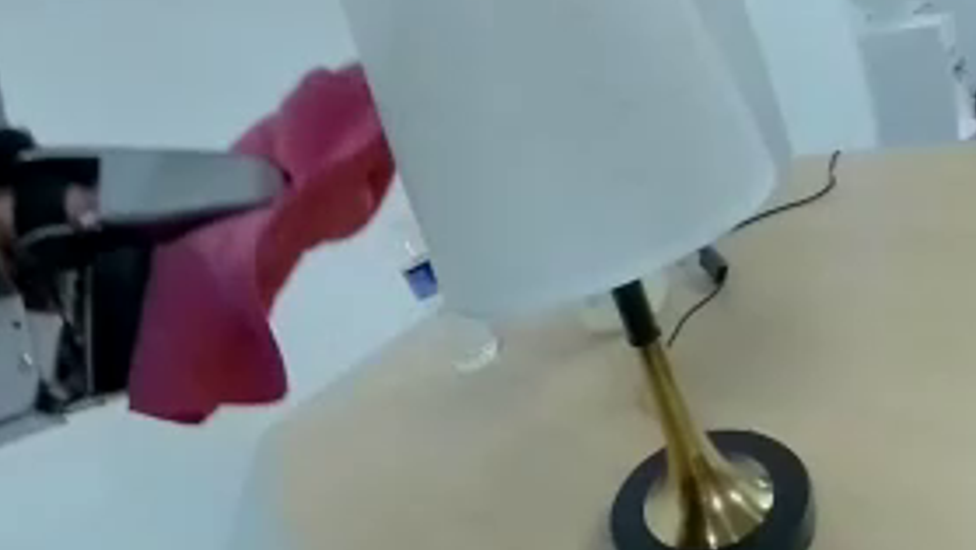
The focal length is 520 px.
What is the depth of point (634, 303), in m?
0.253
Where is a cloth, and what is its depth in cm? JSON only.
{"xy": [204, 355], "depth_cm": 18.2}
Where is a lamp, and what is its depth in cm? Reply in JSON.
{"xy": [568, 124], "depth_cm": 15.9}
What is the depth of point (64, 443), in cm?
69.7
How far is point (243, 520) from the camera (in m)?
0.880
